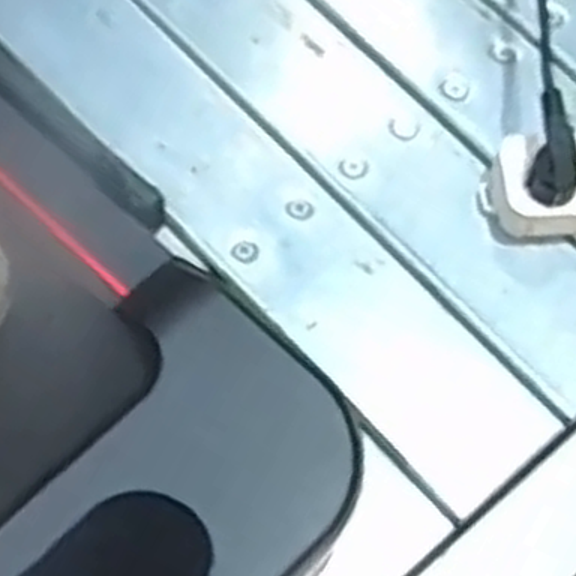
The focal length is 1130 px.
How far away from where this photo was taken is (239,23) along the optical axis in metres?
0.860

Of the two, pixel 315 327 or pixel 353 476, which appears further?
pixel 315 327

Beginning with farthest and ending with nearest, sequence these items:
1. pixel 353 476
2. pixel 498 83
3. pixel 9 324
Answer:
pixel 498 83 > pixel 9 324 > pixel 353 476

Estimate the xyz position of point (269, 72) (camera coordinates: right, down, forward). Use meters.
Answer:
(-0.014, -0.154, 0.838)

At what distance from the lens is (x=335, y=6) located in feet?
2.877

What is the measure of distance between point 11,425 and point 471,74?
43.7 centimetres

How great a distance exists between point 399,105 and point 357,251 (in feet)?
0.421

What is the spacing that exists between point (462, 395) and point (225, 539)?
0.232 m

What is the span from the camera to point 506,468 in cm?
71.3

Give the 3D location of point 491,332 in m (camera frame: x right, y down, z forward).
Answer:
(0.135, 0.030, 0.755)

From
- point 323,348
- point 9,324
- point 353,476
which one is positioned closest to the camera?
point 353,476

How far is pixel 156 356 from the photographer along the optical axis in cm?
62.8

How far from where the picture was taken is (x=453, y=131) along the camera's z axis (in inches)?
33.01

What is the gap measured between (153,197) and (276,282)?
11.1cm

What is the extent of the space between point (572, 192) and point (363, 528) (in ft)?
0.866

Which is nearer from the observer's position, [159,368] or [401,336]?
[159,368]

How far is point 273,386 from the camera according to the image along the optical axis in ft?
1.993

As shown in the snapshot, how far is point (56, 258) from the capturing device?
65.3 centimetres

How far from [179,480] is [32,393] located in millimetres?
112

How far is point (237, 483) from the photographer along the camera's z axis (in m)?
0.584

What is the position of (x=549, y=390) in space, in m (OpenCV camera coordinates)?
(0.171, 0.067, 0.736)

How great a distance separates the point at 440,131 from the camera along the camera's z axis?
0.837 metres

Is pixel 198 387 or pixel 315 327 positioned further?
pixel 315 327
